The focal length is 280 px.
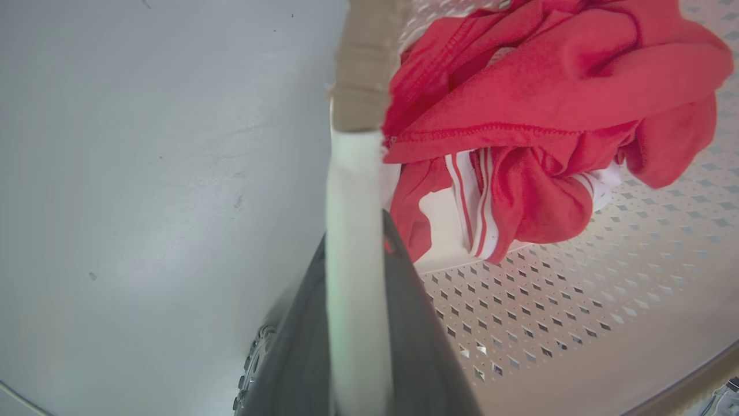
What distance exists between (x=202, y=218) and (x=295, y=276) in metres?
0.171

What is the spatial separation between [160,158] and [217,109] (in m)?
0.100

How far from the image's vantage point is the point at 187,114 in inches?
13.71

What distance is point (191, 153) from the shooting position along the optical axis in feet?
1.202

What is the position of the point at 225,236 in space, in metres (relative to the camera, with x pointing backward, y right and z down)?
(-0.417, -0.212, 0.056)

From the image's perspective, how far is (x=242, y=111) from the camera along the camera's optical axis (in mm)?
362

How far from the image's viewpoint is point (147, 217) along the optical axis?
380 millimetres

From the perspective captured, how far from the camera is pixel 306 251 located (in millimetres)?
457

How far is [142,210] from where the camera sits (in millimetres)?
374

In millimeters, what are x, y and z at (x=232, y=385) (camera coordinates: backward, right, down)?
(-521, -257, 352)

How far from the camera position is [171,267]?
0.413 m

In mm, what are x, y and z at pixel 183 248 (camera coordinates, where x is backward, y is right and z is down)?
(-408, -270, 72)

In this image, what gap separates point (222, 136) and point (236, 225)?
0.129 m

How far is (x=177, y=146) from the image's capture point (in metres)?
0.359

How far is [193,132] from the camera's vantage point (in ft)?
1.174

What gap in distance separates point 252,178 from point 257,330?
28.0 centimetres
